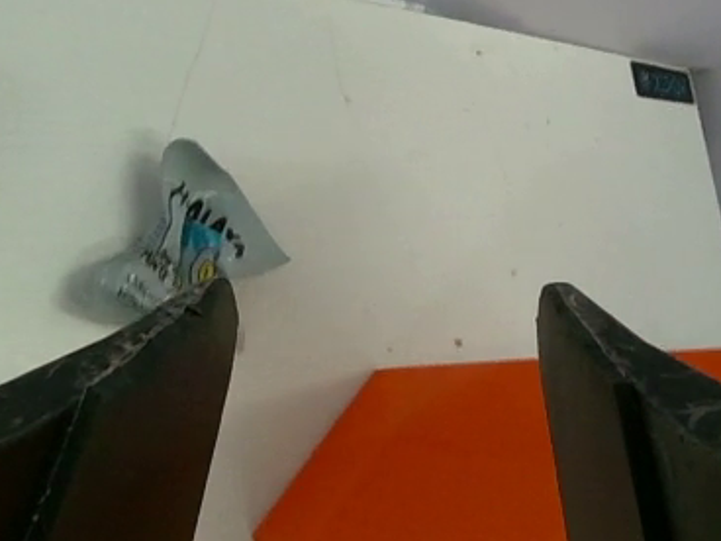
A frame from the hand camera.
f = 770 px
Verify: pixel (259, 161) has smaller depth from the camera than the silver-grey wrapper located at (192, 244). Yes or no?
No
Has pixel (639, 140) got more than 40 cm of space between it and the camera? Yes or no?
Yes
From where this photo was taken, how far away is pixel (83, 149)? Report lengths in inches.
Around 13.8 in
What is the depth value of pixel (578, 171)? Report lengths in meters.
Around 0.586 m
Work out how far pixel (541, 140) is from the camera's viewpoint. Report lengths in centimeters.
Around 56.3 cm
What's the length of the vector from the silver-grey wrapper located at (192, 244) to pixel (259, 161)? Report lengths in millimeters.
Around 77 mm
